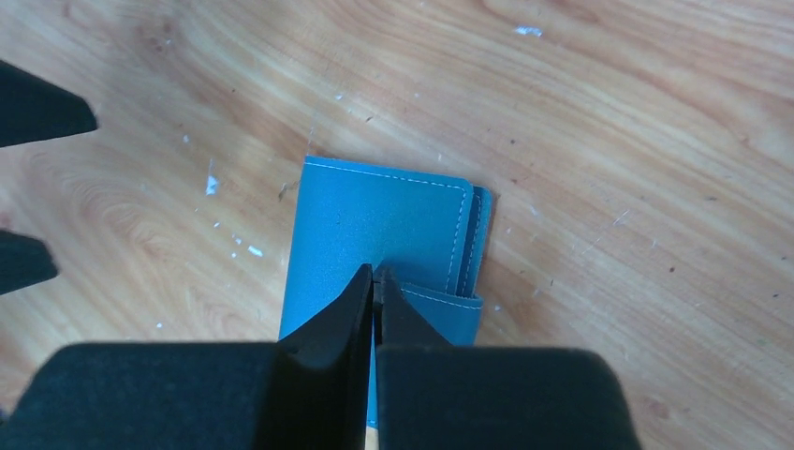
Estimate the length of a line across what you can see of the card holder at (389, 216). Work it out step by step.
True size: about 7.6 cm
Edge pixels: (292, 246), (477, 271)
Apparent size = sqrt((477 - 292)^2 + (271 - 246)^2) = 187 px
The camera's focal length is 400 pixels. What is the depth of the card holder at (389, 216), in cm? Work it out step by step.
Distance = focal length * true size / apparent size = 400 * 7.6 / 187 = 16.3 cm
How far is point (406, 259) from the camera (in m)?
0.154
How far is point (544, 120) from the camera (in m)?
0.149
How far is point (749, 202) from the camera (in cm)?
13.0
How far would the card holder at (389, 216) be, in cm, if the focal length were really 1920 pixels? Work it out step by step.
Distance = focal length * true size / apparent size = 1920 * 7.6 / 187 = 78.0 cm
